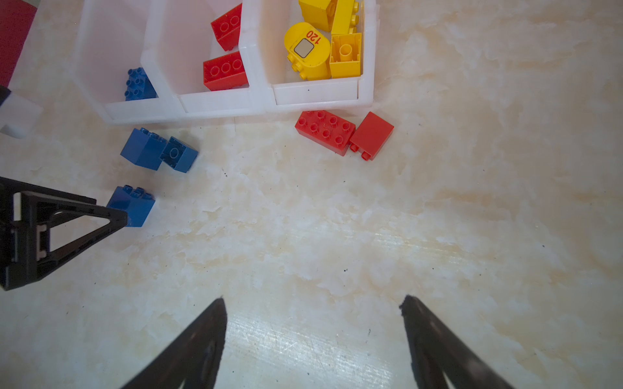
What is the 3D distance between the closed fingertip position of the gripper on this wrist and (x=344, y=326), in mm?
158

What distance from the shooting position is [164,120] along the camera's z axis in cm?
28.5

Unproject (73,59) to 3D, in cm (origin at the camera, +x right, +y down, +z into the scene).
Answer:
(-29.5, -15.0, 26.8)

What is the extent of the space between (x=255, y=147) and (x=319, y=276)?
167mm

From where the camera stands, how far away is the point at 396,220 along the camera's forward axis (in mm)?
233

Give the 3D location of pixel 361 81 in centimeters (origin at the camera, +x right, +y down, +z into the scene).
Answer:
(5.0, -10.0, 21.7)

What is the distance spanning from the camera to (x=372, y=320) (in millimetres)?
221

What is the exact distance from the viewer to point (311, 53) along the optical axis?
0.809 ft

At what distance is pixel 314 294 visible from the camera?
9.34 inches

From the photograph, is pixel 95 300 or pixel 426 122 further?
pixel 95 300

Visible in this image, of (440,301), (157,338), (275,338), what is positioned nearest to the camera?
(440,301)

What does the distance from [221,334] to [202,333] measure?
17 millimetres

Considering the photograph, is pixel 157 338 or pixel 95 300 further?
pixel 95 300

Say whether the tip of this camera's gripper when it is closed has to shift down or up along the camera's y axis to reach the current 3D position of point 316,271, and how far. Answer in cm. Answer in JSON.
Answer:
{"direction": "down", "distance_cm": 3.4}

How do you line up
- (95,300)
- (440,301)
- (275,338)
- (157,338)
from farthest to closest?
(95,300), (157,338), (275,338), (440,301)

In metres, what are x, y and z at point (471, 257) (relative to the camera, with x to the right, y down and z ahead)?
(0.156, 0.062, 0.213)

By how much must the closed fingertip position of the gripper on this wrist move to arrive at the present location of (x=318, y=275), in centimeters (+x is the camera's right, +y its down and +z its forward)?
(0.7, 3.7, 14.5)

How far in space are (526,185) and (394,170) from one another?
0.404 feet

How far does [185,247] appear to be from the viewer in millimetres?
280

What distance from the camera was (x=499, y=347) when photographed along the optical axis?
19.6cm

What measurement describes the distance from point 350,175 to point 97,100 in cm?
34.2

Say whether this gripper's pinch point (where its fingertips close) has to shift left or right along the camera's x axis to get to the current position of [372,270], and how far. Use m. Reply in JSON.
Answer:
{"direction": "right", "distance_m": 0.063}

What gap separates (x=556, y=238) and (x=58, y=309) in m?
0.603

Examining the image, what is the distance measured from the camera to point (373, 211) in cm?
23.9

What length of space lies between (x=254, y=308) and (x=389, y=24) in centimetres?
35.8

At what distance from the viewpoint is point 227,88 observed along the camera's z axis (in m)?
0.293

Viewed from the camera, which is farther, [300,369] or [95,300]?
[95,300]
